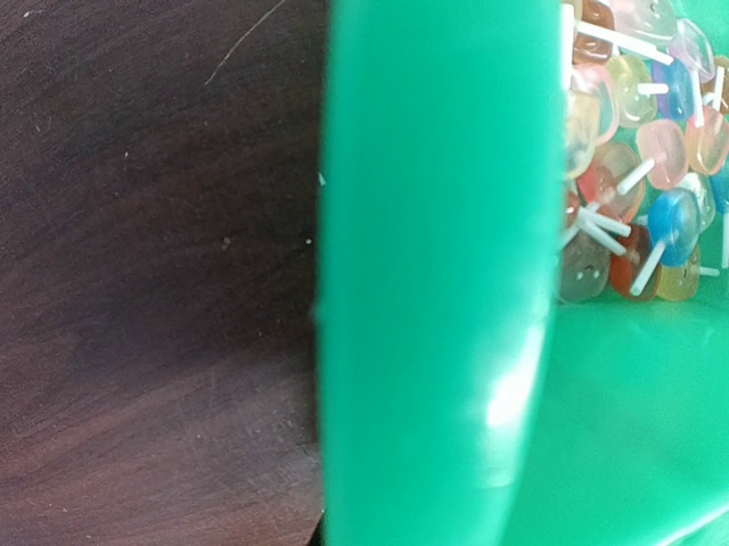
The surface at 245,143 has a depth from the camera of 11.9cm.
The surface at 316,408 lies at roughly 14.3cm from the camera.
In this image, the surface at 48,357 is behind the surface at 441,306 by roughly 7.9cm.
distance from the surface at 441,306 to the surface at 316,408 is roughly 11.9cm
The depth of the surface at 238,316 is 13.0cm.
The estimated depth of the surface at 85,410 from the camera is 12.3cm.
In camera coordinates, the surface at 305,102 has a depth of 12.0cm.
